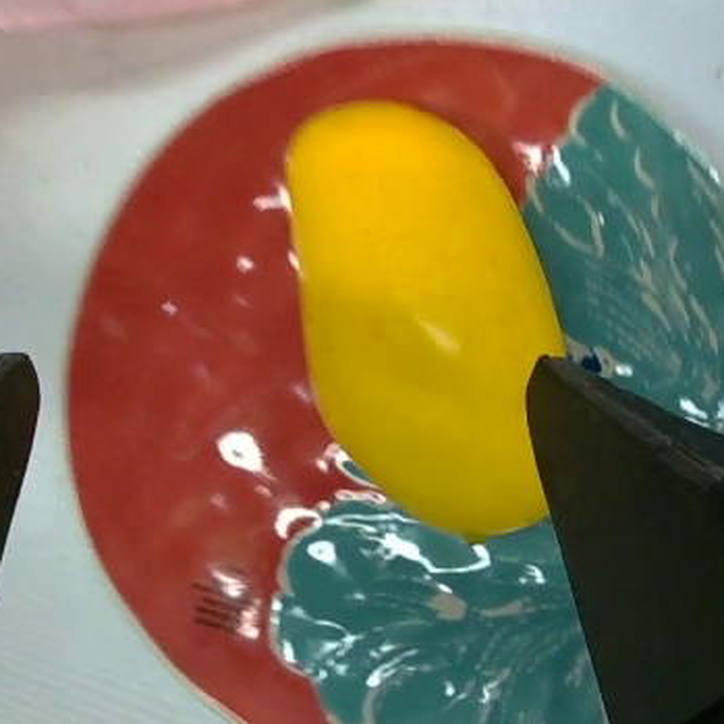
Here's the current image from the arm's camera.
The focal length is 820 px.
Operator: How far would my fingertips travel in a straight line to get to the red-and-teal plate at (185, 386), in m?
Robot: 0.113 m
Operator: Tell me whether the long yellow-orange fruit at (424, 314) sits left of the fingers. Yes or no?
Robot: No
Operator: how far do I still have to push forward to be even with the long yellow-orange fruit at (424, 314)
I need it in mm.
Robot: 33 mm
